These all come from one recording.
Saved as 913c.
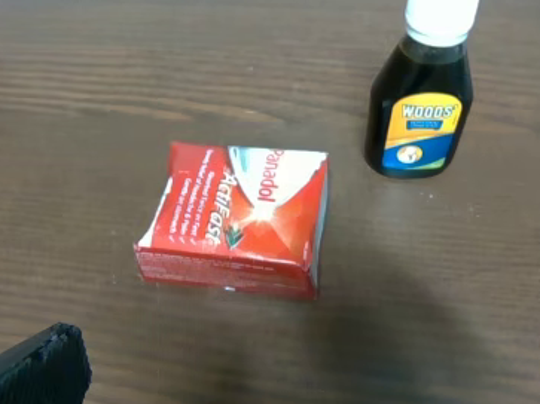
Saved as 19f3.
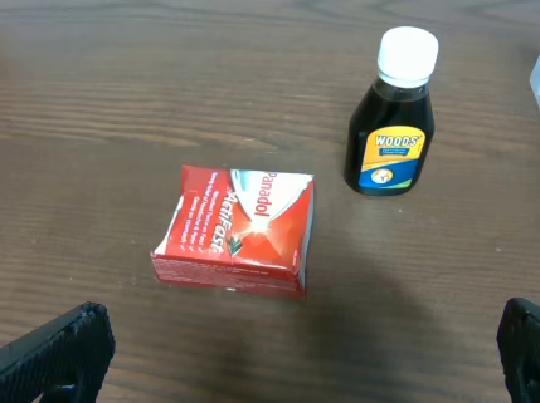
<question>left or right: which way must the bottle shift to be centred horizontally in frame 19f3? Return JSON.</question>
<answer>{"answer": "left"}</answer>
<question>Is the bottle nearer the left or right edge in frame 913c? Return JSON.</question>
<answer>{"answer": "right"}</answer>
